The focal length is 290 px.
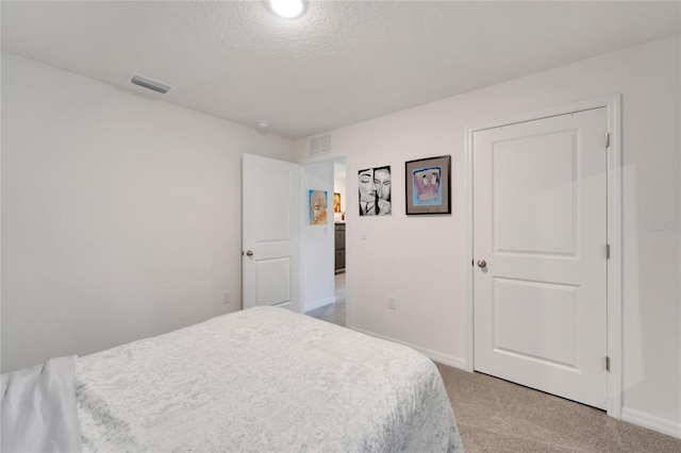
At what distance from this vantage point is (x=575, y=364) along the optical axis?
2010mm

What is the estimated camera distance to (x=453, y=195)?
8.41 ft

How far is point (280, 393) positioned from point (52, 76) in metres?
2.67

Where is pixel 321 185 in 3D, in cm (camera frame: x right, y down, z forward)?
(-28, -61, 434)

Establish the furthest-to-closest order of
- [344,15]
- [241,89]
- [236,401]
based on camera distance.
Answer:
[241,89] > [344,15] > [236,401]

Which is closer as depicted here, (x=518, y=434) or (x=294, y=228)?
(x=518, y=434)

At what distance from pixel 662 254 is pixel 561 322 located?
2.32 feet

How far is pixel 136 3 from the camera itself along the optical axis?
1478mm

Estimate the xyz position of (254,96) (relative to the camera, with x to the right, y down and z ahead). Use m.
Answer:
(-0.74, -1.13, 2.52)

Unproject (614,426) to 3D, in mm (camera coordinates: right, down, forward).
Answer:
(1667, 1220, 1763)

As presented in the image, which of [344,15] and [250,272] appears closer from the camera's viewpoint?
[344,15]

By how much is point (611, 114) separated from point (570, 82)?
345 mm

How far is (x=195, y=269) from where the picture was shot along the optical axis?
2836 mm

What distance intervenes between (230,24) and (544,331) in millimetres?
2887

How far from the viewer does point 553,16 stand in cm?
156

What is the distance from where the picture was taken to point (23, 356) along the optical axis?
1936mm

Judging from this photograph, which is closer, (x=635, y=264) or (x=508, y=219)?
(x=635, y=264)

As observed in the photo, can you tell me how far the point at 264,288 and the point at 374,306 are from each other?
125 centimetres

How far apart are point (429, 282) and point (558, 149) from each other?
144 centimetres

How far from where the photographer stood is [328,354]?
1.32m

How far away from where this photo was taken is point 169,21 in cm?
160

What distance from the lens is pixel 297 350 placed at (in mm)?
1379

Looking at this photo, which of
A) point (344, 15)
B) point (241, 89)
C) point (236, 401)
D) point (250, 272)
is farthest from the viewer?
point (250, 272)
